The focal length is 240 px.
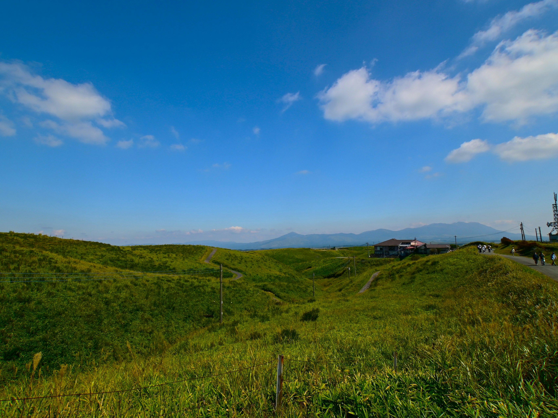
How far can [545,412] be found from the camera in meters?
3.51

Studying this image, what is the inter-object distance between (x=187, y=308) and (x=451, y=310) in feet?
77.2

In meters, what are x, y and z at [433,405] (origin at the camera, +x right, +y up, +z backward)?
(2.54, -3.24, -3.97)

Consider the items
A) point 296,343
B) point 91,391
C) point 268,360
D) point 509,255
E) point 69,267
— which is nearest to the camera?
point 91,391

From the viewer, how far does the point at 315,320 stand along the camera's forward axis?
64.4ft

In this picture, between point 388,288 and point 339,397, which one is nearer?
point 339,397

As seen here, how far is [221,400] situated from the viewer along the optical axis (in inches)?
187

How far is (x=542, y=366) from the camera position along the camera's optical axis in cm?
478

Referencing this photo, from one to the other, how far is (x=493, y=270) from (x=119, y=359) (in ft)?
111

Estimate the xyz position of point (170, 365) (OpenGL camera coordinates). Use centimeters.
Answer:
(-362, -529, -810)

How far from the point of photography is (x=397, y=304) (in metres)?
22.2

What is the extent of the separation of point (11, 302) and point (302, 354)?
21336 mm

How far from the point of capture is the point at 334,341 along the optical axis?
34.7ft

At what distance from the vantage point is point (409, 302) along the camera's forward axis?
73.1 ft

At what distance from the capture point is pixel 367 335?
470 inches

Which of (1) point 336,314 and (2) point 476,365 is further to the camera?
(1) point 336,314

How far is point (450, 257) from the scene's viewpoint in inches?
1527

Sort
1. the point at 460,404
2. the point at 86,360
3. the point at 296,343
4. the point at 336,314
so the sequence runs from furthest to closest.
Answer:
the point at 336,314
the point at 86,360
the point at 296,343
the point at 460,404

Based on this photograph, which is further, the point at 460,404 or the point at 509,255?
the point at 509,255

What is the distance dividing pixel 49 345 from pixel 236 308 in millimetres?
17178

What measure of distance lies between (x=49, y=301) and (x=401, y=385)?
80.1 ft

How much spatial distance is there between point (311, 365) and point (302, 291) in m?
43.3

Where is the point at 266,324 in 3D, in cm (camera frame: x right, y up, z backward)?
(-104, -985, -2045)
